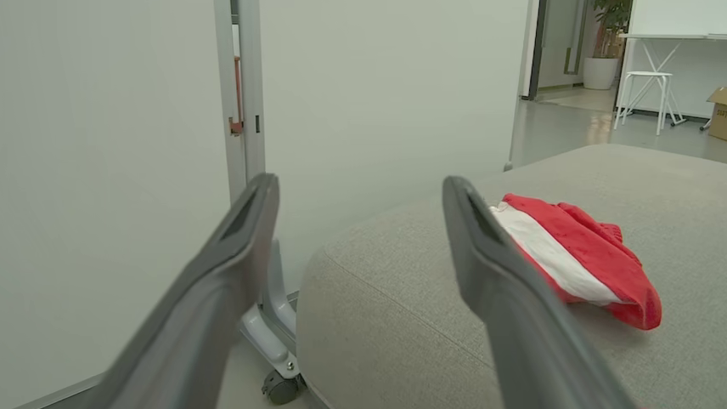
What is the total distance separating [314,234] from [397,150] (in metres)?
0.30

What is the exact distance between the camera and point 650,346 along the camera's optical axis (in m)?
0.43

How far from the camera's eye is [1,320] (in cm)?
60.4

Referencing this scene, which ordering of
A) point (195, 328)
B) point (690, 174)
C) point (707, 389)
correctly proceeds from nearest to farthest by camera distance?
1. point (195, 328)
2. point (707, 389)
3. point (690, 174)

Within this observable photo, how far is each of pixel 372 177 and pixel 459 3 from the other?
0.51m

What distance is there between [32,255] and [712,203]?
1.15m

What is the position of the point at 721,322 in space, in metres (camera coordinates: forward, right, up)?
(0.468, 0.393, -0.130)

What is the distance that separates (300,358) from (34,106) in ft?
1.80

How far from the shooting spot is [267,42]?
75.3 cm

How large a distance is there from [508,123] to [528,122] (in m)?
1.91

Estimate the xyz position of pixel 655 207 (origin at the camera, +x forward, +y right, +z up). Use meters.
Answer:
(0.734, 0.507, -0.005)

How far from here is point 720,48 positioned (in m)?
2.81

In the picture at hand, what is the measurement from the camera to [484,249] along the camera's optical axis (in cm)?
8.2

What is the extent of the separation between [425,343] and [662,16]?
144.51 inches

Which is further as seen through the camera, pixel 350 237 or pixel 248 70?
pixel 248 70

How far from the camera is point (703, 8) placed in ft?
9.18

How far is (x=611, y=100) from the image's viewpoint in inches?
154.65

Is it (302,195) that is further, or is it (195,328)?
(302,195)

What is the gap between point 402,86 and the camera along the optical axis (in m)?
1.01

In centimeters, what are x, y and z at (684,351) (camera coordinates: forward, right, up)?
(42.3, 31.6, -14.5)

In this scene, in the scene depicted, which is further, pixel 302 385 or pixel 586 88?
pixel 586 88

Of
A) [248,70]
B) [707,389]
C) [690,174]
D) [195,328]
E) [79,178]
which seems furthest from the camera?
[690,174]

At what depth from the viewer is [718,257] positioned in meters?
0.59
